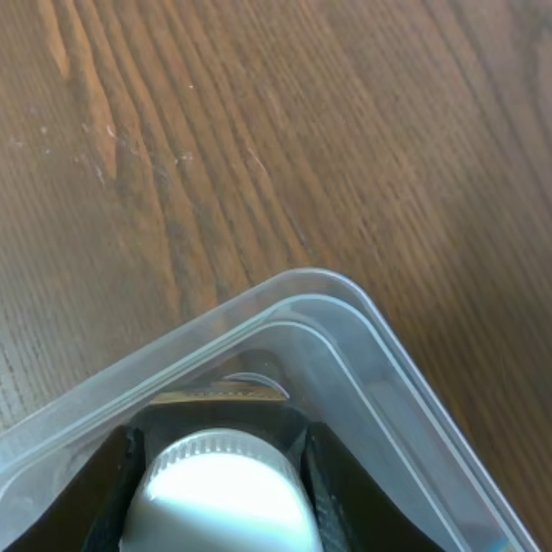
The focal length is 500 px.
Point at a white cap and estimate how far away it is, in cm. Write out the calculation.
Position in the image: (220, 500)
Opposite edges: (137, 490), (302, 490)
Size in the image = 302 − 137 = 165 px
Real size ≈ 2.6 cm
Depth = focal length × real size / size in the image = 500 × 2.6 / 165 = 7.9 cm
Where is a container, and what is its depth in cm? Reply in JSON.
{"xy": [298, 336], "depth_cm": 23.0}
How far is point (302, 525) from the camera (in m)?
0.075
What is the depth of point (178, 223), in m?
0.238
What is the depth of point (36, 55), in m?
0.253
